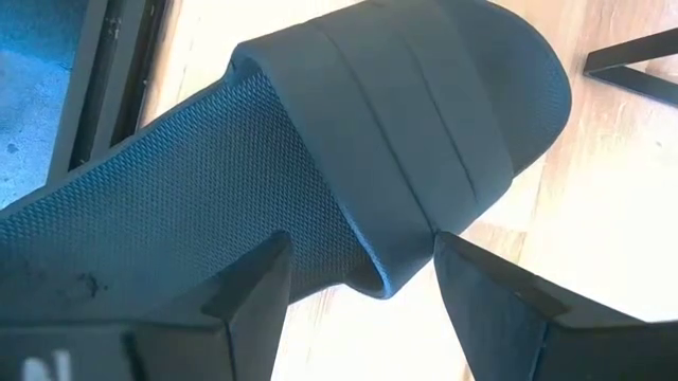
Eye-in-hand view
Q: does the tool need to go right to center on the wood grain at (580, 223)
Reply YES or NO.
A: YES.
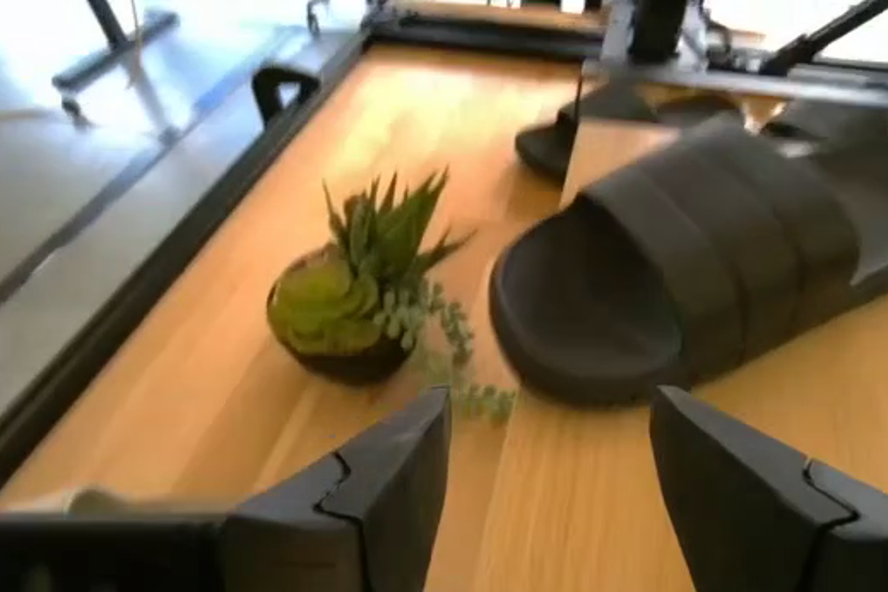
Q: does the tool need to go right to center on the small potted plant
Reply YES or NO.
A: NO.
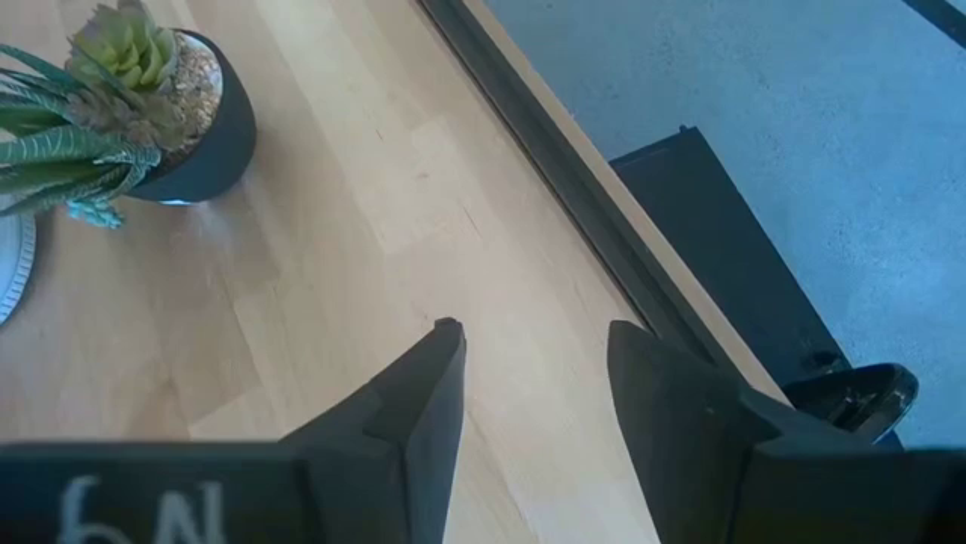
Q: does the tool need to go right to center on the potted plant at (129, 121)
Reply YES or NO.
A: NO.
